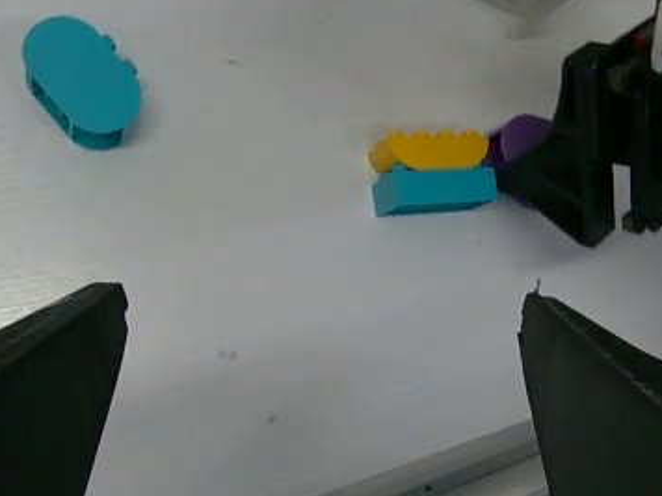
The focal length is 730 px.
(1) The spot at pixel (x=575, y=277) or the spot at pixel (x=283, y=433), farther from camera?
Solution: the spot at pixel (x=575, y=277)
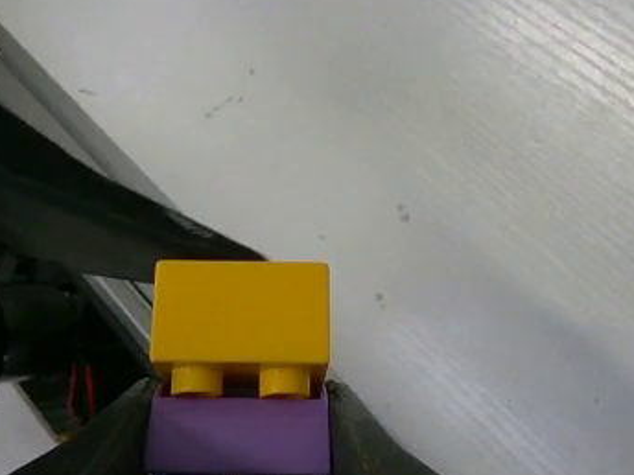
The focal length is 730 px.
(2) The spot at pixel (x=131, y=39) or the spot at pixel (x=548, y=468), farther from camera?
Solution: the spot at pixel (x=131, y=39)
